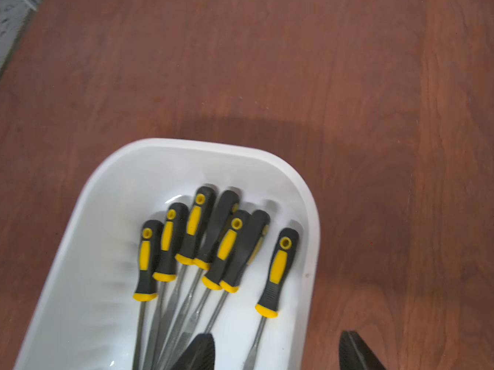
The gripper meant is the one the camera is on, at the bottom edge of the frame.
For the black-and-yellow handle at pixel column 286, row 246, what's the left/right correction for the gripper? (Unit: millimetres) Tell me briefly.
2 mm to the right, more or less.
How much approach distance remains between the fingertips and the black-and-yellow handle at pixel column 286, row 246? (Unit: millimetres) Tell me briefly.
About 86 mm, forward only.
